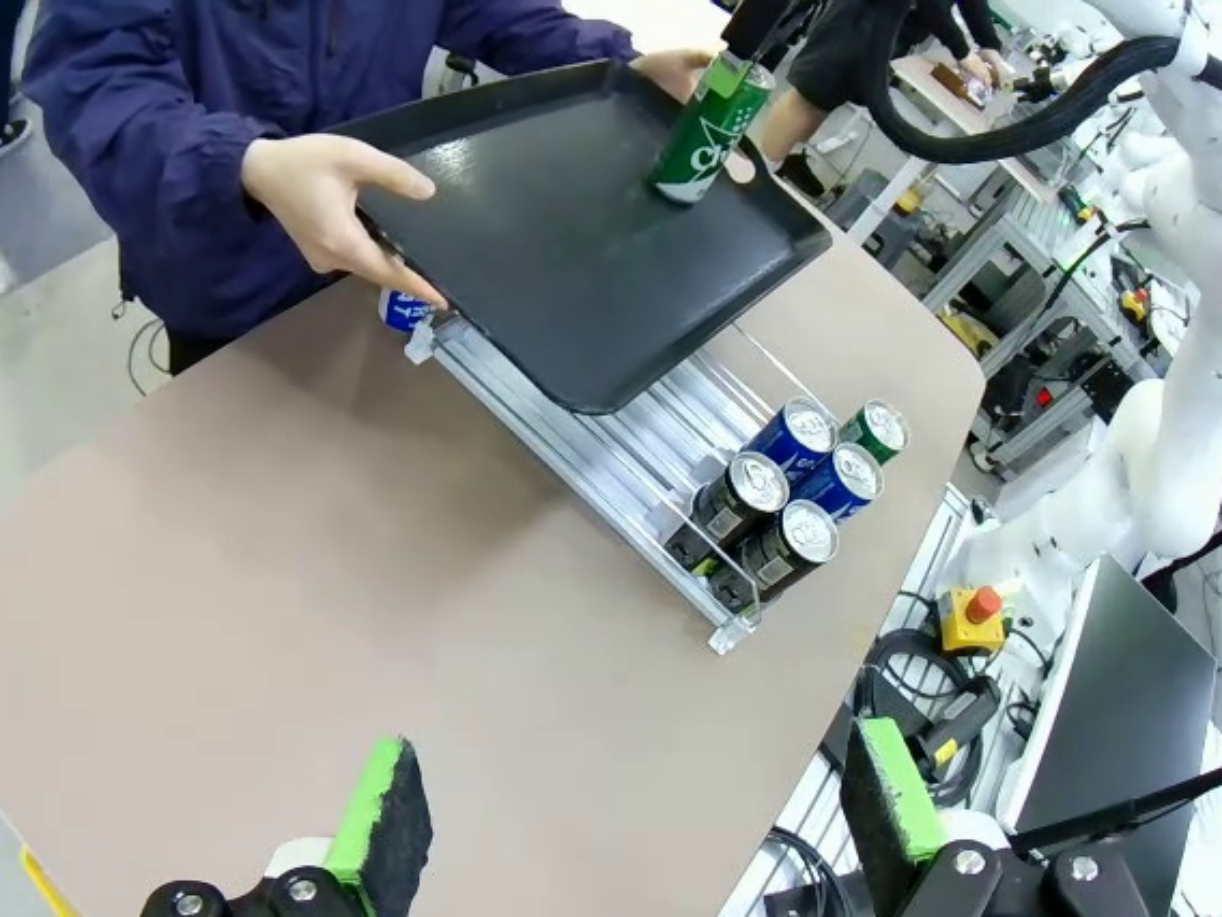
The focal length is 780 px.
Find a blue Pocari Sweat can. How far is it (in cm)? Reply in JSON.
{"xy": [799, 440], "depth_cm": 58.8}
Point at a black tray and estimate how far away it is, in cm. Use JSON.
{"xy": [599, 280], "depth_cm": 55.5}
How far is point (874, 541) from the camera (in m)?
0.772
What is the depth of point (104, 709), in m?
0.444
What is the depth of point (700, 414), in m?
0.748
